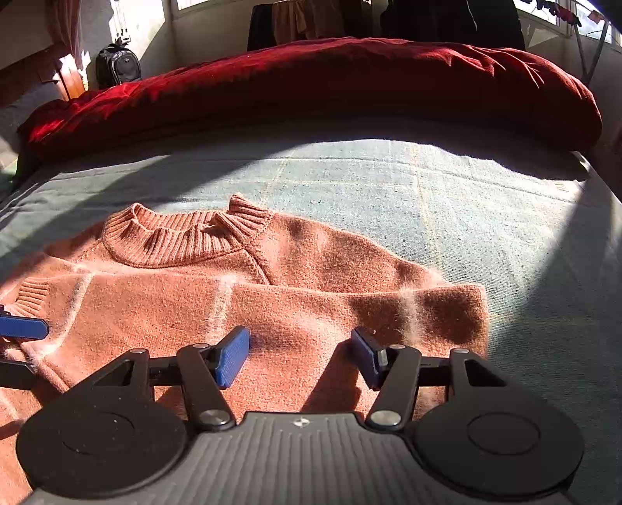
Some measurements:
Query: Camera distance of the bed at 446,202?
Result: about 10.1 in
Query: Depth estimate for the spot at pixel 102,288, please.
Result: about 7.6 in
Query: Guess how far the spot at pixel 425,149 is from the lens.
Result: about 13.4 in
Query: What is the direct line distance between the bed at 446,202 and the spot at pixel 248,380?
Result: about 9.5 in
Query: how far away is the spot at pixel 425,149 from the spot at pixel 226,267
Result: about 11.9 in
